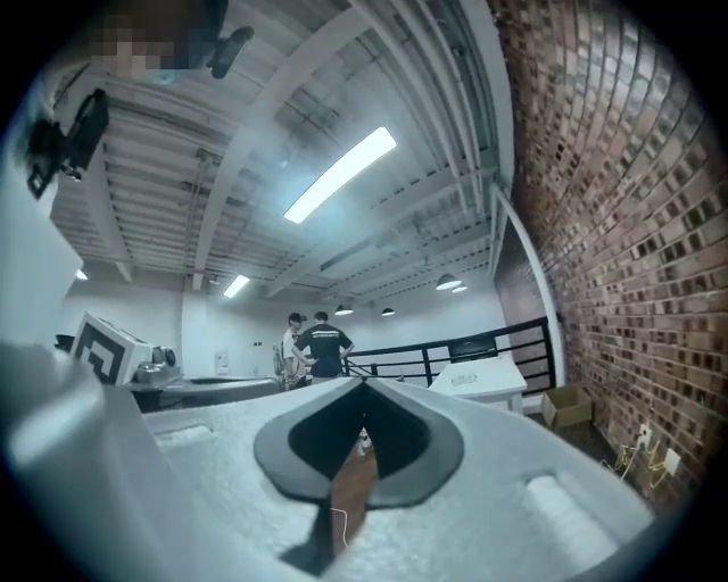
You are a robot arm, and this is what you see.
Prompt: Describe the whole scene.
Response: The view looks past a pale gripper mount with dark, curved fingers into a large room with a beamed ceiling and both long and hanging lights. Two people stand near a black railing in the background, with a white table-like surface and an open cardboard box to the right. A brick wall curves along the right side, and a box with a black-and-white square marker sits on the left.

Prompt: depth of pixel (451, 204)
Response: ~2.50 m

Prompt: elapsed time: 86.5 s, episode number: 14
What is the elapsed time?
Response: 86.5 s

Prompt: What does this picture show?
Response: A fisheye view from a gripper-mounted camera shows an indoor room with a brick wall on the right, a ceiling with exposed beams and lights, and people standing in the background.

Prompt: Depth to the point at (491, 375), please.
Response: ~0.95 m

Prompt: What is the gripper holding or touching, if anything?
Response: Nothing that can be clearly seen.

